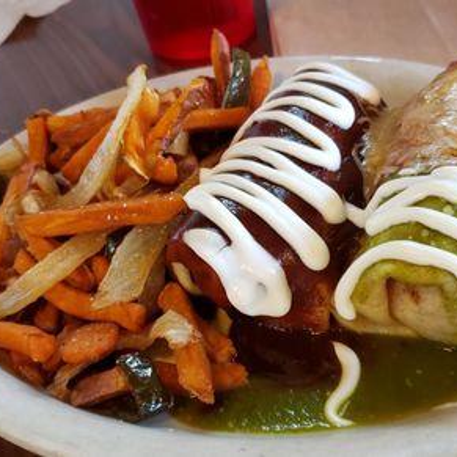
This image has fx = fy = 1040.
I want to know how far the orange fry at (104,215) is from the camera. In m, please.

0.443 m

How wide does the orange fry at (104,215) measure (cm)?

1.2 cm

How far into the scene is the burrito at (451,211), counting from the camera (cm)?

38.6 cm

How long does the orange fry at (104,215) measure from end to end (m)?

0.071 m

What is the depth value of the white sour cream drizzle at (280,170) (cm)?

43.0 cm

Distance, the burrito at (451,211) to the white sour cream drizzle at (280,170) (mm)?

78 mm

